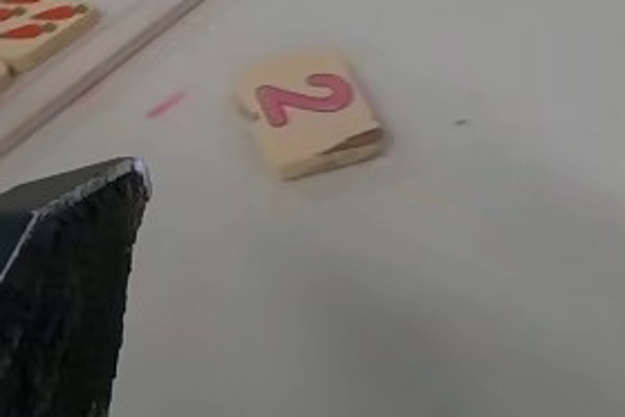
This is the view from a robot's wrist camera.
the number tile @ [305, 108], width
26 mm
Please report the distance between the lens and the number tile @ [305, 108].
199 mm
